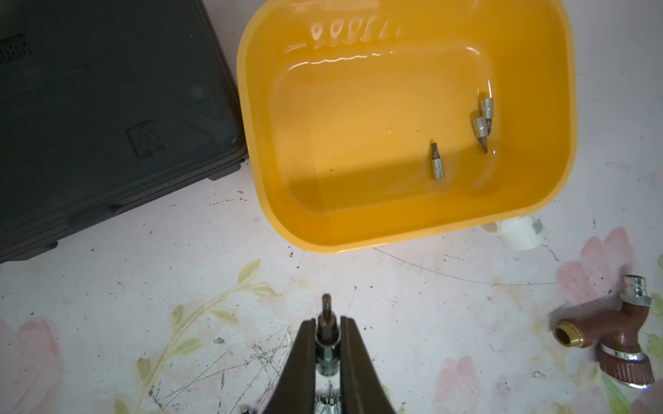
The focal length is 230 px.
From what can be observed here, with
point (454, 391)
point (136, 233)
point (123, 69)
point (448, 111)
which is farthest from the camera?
point (454, 391)

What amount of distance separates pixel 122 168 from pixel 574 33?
1.389 ft

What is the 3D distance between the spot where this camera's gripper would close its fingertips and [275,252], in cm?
13.8

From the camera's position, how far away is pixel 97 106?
5.49 inches

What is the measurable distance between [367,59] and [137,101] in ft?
0.59

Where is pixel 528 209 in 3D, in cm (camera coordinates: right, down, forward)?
(15.4, 0.6, 17.8)

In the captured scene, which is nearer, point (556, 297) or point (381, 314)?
point (381, 314)

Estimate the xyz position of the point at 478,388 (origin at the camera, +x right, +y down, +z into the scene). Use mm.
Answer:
(172, 198, 263)

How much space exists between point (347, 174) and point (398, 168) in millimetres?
51

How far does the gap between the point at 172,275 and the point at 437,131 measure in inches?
11.13

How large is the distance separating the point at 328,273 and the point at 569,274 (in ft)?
0.92

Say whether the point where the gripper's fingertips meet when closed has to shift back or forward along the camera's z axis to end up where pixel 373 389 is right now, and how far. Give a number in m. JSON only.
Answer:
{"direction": "back", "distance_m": 0.034}

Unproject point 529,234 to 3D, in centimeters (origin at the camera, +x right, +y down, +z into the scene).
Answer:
(18.6, 2.8, 21.4)

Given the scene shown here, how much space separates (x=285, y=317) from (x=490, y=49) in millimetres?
309

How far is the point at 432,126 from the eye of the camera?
0.749 ft

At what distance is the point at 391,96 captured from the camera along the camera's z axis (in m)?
0.22

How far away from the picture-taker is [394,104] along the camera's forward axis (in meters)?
0.22

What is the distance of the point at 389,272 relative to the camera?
0.24 m

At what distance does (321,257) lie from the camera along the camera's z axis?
230mm

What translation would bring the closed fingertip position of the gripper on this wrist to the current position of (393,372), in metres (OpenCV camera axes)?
(0.071, 0.121, 0.154)

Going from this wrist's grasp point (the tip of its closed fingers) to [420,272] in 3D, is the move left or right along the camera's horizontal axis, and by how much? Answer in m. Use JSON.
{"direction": "right", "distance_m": 0.098}

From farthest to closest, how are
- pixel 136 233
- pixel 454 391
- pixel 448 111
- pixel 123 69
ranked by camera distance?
pixel 454 391 > pixel 448 111 > pixel 136 233 > pixel 123 69

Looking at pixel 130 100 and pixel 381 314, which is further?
pixel 381 314

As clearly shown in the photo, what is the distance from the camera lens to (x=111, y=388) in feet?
0.71

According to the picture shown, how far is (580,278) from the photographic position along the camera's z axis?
0.879ft

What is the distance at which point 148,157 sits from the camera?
14.5 cm

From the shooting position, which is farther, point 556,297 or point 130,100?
point 556,297
